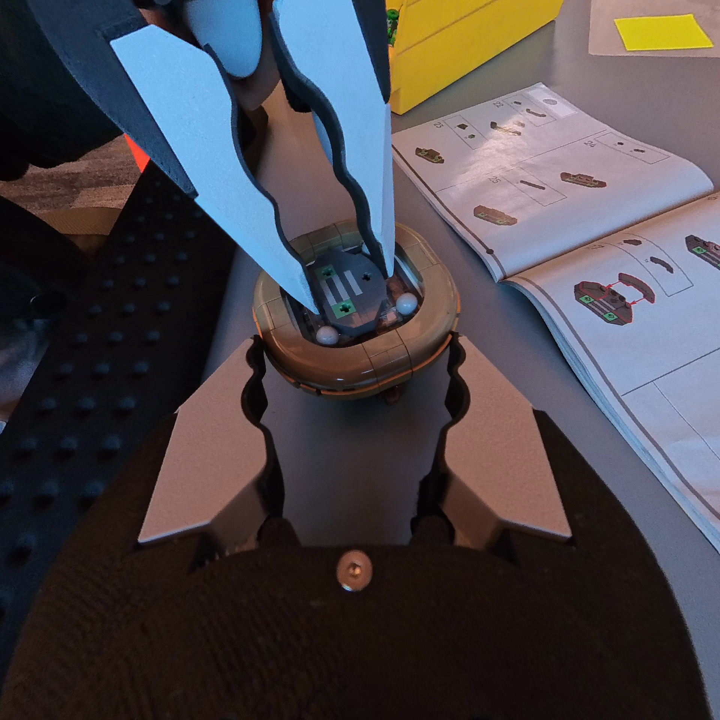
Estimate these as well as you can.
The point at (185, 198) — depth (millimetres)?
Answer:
239 millimetres.
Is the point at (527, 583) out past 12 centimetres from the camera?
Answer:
No.
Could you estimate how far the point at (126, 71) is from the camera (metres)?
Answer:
0.087 metres.
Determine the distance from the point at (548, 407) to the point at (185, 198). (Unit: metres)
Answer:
0.294 metres.
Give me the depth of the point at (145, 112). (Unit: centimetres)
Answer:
9.2 centimetres.
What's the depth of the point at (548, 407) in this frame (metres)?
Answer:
0.162 metres.
